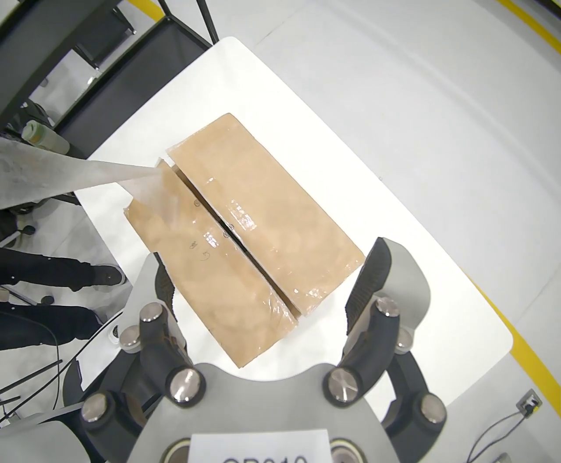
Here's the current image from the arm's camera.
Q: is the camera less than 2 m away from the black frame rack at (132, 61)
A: Yes
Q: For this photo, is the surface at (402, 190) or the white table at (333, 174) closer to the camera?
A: The white table at (333, 174)
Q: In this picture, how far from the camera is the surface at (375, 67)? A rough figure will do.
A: 1.12 m
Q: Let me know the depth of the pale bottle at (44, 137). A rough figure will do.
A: 0.71 m
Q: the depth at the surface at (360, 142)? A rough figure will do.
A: 1.09 m
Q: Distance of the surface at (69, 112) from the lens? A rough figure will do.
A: 0.82 m
